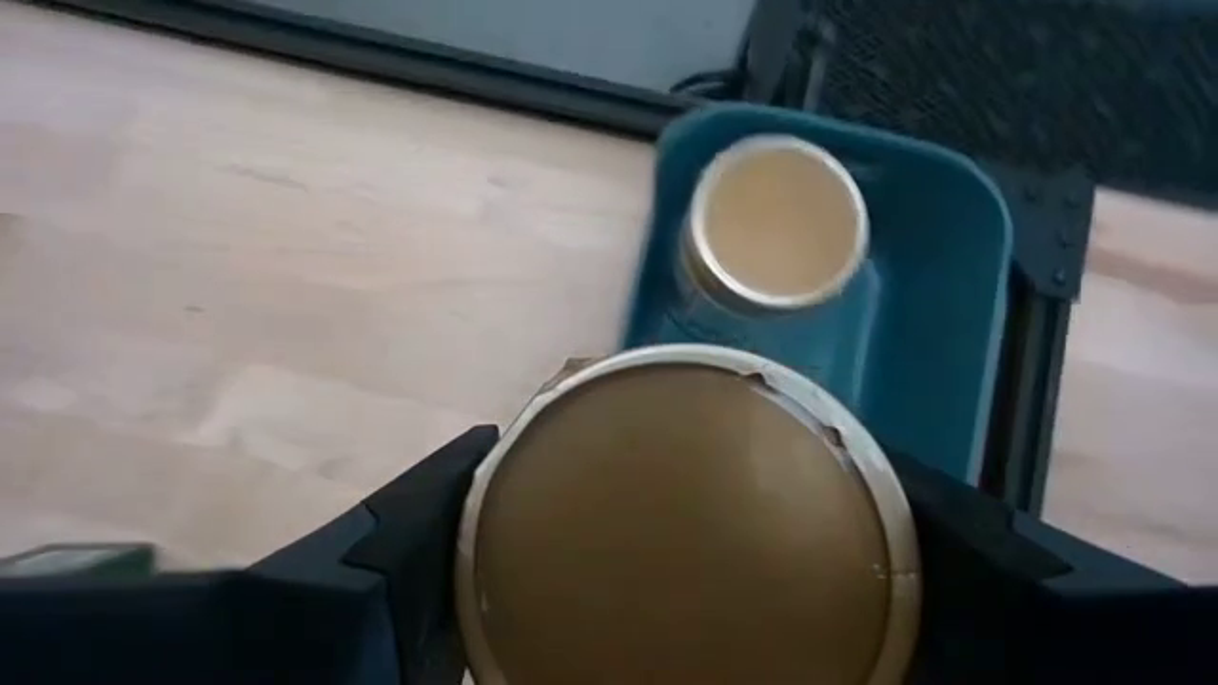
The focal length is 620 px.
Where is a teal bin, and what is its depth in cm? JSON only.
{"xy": [899, 341], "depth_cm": 29.5}
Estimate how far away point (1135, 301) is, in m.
0.311
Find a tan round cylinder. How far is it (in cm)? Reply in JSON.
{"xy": [687, 548], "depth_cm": 7.1}
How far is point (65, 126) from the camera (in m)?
0.323
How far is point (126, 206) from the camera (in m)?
0.319
